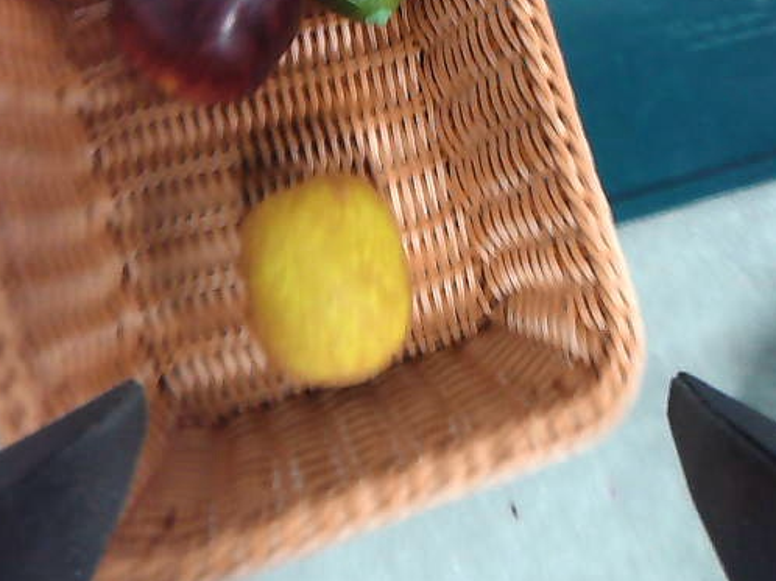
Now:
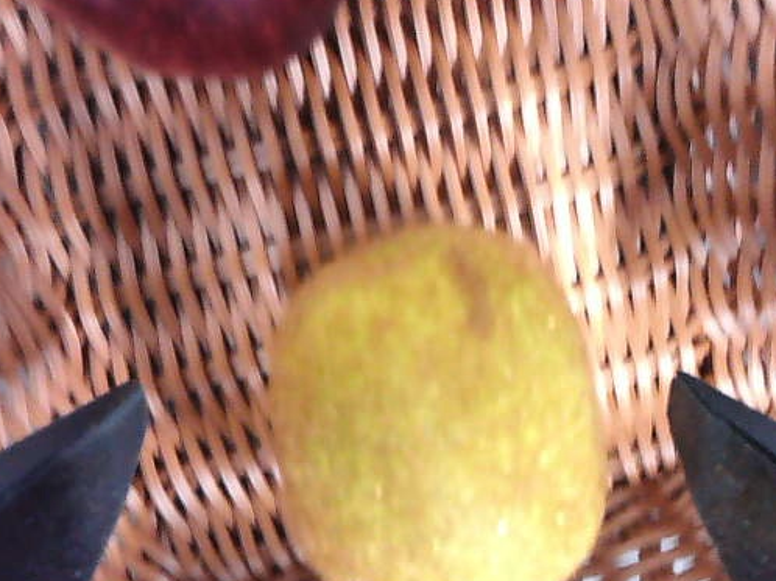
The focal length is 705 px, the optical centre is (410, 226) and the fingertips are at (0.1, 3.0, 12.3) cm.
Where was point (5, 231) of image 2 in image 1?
[87, 198]
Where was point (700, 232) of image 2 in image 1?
[467, 197]
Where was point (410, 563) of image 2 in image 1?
[314, 323]
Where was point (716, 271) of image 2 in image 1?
[477, 216]
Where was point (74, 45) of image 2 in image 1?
[130, 101]
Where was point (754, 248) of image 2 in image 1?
[491, 196]
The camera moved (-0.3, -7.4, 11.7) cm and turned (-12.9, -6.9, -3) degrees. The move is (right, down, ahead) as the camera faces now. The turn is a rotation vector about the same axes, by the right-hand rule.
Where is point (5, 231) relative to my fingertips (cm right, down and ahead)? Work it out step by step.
In image 1: (87, 198)
Lens distortion: small
Without the rotation = (87, 198) rotated by (12.9, 6.9, 3) degrees = (181, 25)
Shift in y = 25 - 231 = -206 px
Pixels from centre = 25 - 226 = -201 px
Depth = (focal length * move down - pixels from centre * move ahead) / shift = (705 * (-7.4) - (-201) * 11.7) / (-206) = (-5217 - (-2351.7)) / (-206) = -2865.3 / (-206) = 13.9 cm
Right of the camera = (x - centre x) * depth / focal length = (5 - 410) * 13.9 / 705 = -8.0 cm
Down from the camera = (y - centre y) * depth / focal length = (231 - 226) * 13.9 / 705 = 0.1 cm
Offset = (right, down, depth) - fingertips = (-8.0, 0.1, 13.9) - (0.1, 3.0, 12.3) = (-8.1, -2.9, 1.6) cm
Between the fingers? no
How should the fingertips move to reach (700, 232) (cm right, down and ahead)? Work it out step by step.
In image 1: (467, 197)
Lens distortion: small
Without the rotation = (467, 197) rotated by (12.9, 6.9, 3) degrees = (564, 37)
Shift in y = 37 - 232 = -195 px
Pixels from centre = 37 - 226 = -189 px
Depth = (focal length * move down - pixels from centre * move ahead) / shift = (705 * (-7.4) - (-189) * 11.7) / (-195) = (-5217 - (-2211.3)) / (-195) = -3005.7 / (-195) = 15.4 cm
Right of the camera = (x - centre x) * depth / focal length = (700 - 410) * 15.4 / 705 = 6.3 cm
Down from the camera = (y - centre y) * depth / focal length = (232 - 226) * 15.4 / 705 = 0.1 cm
Offset = (right, down, depth) - fingertips = (6.3, 0.1, 15.4) - (0.1, 3.0, 12.3) = (6.2, -2.9, 3.1) cm
Between the fingers? no
